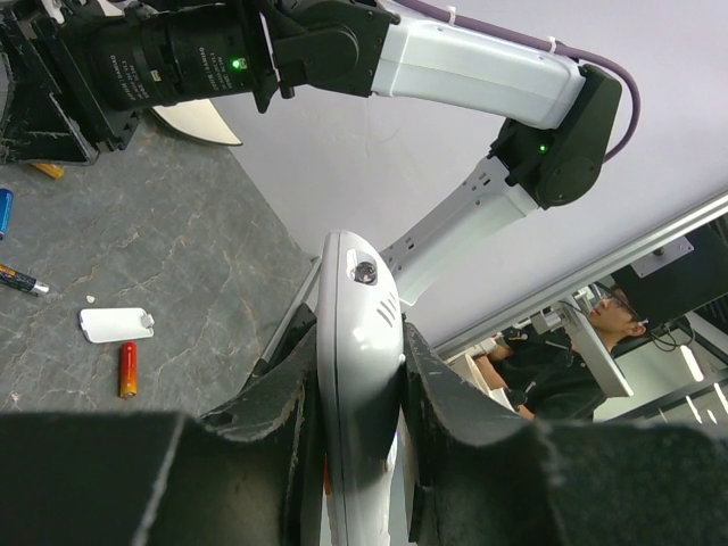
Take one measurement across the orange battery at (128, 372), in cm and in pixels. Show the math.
Physical size ≈ 4.3 cm
Endpoints: (128, 342), (128, 397)
Size in pixels = 397 - 342 = 55 px
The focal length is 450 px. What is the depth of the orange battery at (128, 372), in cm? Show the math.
Distance from the camera = focal length · physical size / size in pixels = 450 · 4.3 / 55 = 35.2 cm
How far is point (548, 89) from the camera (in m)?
0.36
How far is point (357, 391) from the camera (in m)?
0.09
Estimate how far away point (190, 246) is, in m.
0.50
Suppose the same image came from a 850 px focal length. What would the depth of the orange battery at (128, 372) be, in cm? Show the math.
Distance from the camera = focal length · physical size / size in pixels = 850 · 4.3 / 55 = 66.5 cm
